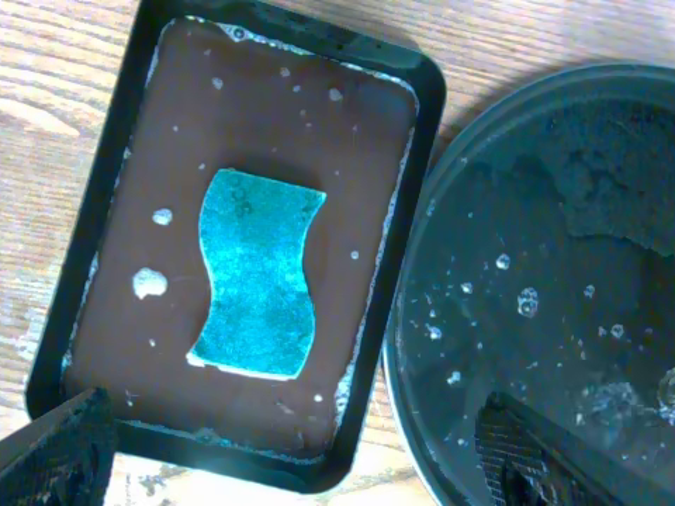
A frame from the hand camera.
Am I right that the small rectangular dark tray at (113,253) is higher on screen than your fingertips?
yes

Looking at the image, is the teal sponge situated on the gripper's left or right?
left

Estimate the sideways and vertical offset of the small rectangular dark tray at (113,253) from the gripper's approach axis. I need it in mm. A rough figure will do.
left: 114 millimetres / down: 51 millimetres

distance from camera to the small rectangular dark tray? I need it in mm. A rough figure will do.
281 millimetres

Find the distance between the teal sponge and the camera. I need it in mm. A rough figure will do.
281 millimetres

